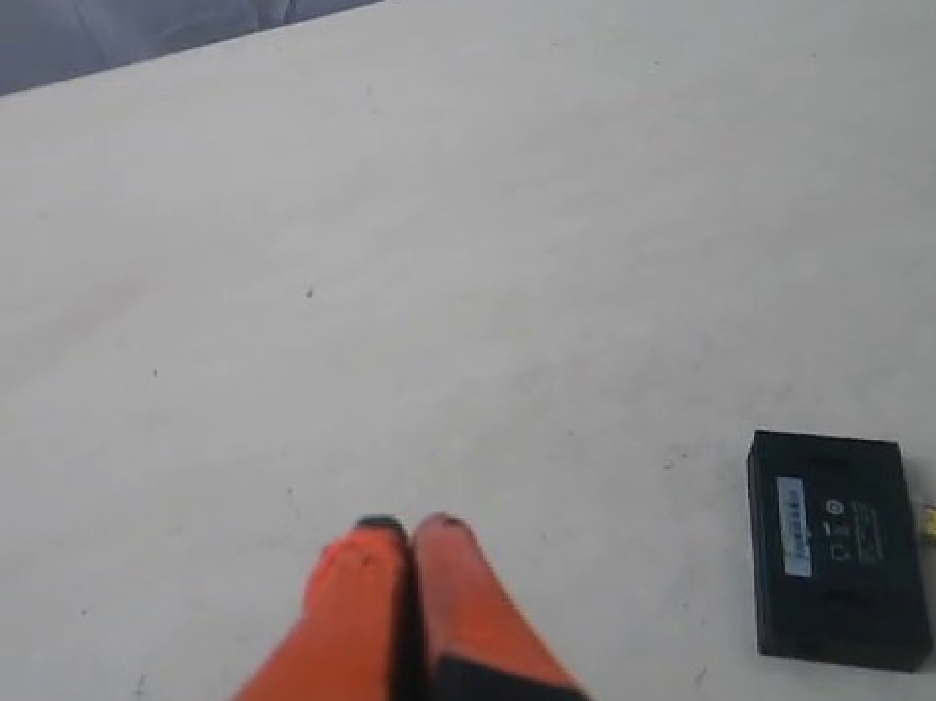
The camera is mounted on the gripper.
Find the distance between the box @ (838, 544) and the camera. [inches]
13.9 in
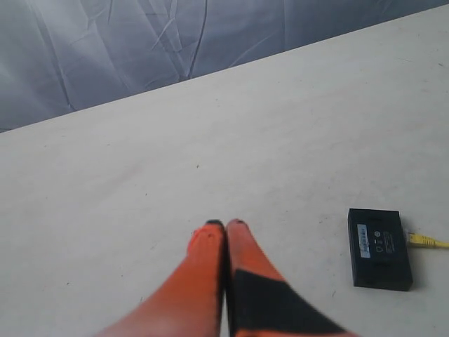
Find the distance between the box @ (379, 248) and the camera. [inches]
14.4 in
